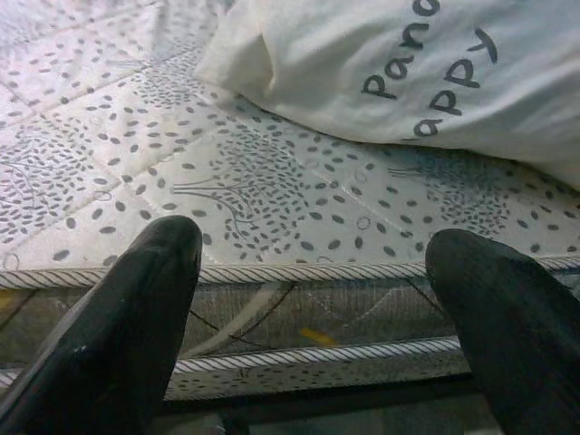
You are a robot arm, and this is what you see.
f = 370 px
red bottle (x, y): not visible
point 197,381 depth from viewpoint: 29 cm
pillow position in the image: 408,63
